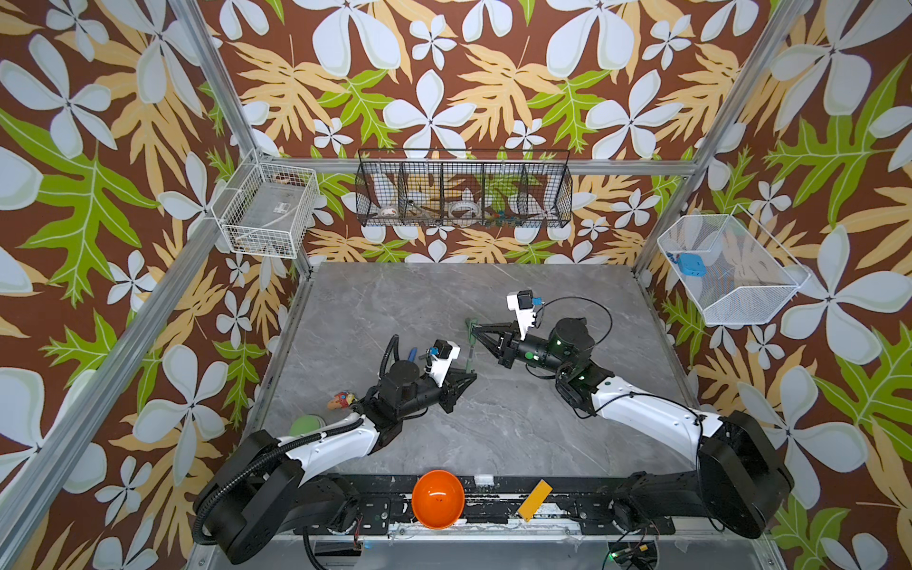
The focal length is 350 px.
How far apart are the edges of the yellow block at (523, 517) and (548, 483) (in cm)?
9.0
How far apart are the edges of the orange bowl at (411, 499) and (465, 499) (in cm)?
11.6
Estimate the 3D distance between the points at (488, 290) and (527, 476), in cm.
57.5
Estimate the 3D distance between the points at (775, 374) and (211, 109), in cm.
135.7
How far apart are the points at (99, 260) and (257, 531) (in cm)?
46.5
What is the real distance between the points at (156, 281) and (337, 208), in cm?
54.5
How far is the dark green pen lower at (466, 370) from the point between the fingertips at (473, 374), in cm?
3.2
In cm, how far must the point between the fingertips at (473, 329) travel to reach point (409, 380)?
17.5
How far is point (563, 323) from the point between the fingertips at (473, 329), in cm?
19.0
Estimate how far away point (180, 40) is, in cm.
71.0
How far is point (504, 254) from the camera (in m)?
1.23
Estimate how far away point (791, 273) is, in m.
0.68
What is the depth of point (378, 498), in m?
0.78
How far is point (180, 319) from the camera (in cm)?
69.3
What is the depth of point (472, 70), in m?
0.79
